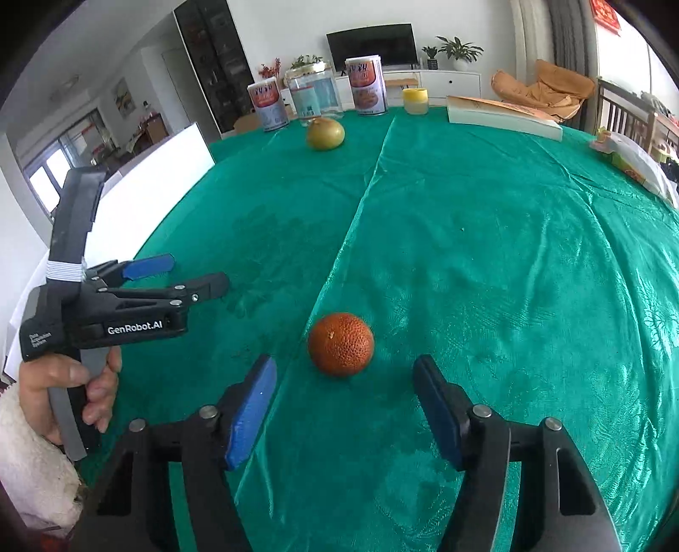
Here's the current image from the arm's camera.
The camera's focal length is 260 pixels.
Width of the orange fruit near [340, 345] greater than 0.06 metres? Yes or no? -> No
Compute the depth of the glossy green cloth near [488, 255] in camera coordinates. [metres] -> 0.158 metres
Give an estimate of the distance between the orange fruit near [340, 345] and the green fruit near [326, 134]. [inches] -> 11.4 inches
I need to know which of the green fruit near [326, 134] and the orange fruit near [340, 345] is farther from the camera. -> The green fruit
